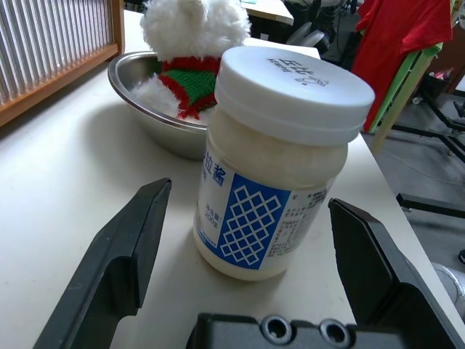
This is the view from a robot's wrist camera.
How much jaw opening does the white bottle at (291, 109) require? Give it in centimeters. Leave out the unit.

5.5

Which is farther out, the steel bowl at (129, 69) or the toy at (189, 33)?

steel bowl

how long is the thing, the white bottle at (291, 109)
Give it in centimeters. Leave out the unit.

11.0

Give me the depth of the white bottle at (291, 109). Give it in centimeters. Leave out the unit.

9.2

